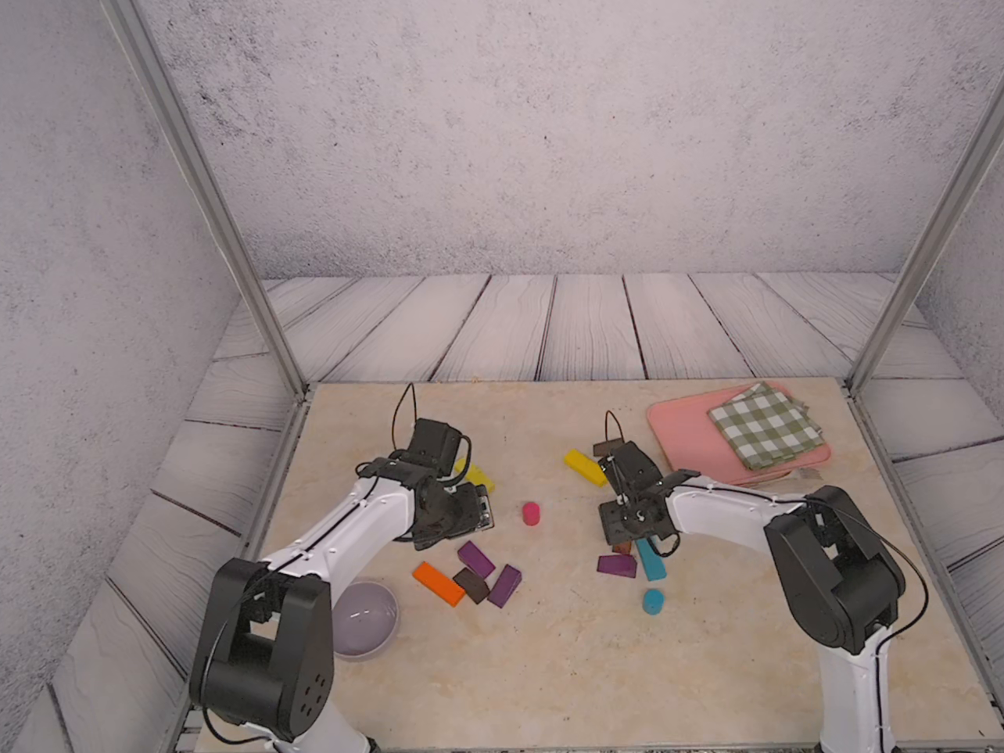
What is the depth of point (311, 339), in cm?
118.7
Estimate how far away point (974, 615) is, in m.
0.944
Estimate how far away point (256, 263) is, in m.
1.054
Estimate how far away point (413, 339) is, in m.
1.199
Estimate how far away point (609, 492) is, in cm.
106.3
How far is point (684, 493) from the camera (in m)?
0.712
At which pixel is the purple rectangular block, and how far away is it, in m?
(507, 583), 0.936 m
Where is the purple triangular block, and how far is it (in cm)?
(473, 557), 97.3 cm
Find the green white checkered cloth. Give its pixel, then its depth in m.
(767, 428), 1.139 m
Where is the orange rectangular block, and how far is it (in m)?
(426, 573), 0.960 m
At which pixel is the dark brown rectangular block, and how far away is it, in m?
(474, 587), 0.932 m
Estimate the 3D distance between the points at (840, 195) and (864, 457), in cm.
47.7
